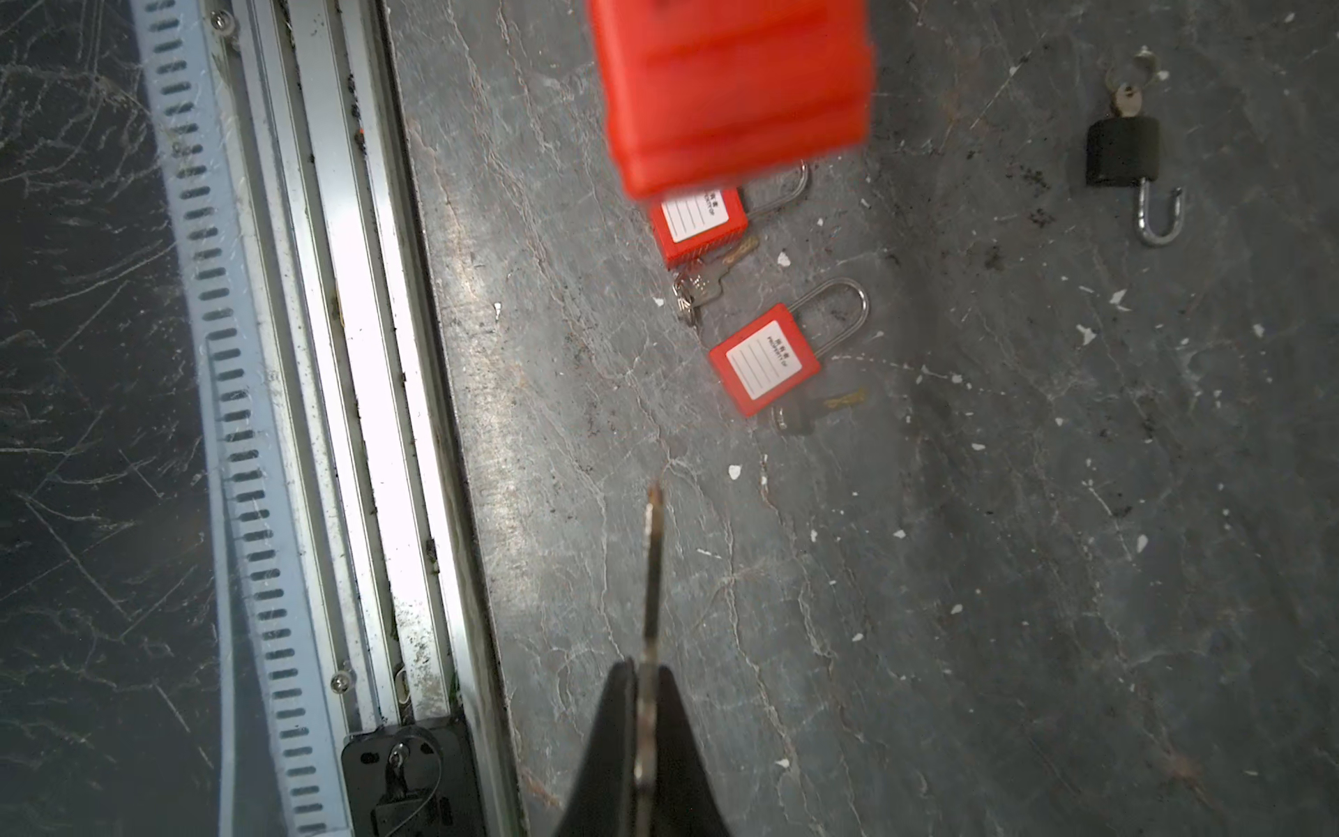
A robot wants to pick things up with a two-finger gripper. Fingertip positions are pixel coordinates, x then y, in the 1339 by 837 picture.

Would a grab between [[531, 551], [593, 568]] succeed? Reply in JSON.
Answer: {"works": false, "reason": "misses"}

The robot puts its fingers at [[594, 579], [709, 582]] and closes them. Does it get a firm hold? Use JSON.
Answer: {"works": true}

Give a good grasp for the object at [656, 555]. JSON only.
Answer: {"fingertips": [[621, 558], [686, 566]]}

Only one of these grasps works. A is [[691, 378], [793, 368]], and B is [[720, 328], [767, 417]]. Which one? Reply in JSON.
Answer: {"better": "B", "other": "finger_hits_object"}

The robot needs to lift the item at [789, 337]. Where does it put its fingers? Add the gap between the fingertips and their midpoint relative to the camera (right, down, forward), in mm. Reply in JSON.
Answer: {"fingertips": [[706, 398], [810, 326]], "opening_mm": 67, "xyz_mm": [64, -29, 256]}

